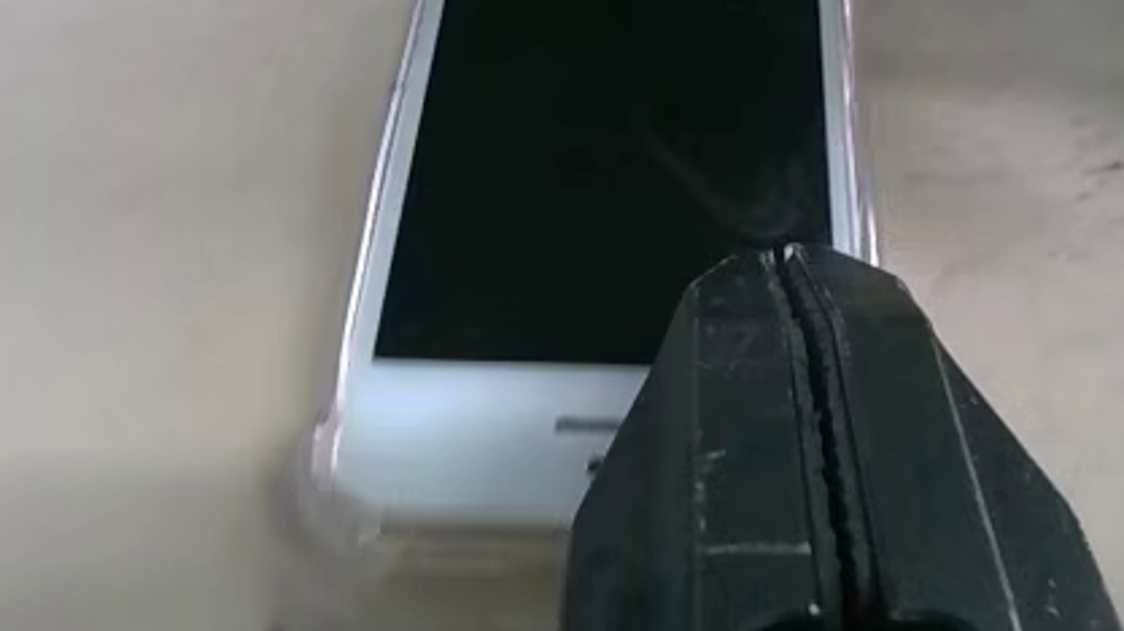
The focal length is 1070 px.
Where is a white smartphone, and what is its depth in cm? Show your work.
Location: (623, 109)
Edge pixels: (389, 122), (872, 237)
Apparent size = sqrt((872 - 389)**2 + (237 - 122)**2) = 497 px
Physical size ~ 6.3 cm
Depth = focal length * physical size / apparent size = 1070 * 6.3 / 497 = 13.6 cm
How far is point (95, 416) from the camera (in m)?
0.119
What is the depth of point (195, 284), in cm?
12.9
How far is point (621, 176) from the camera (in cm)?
12.9
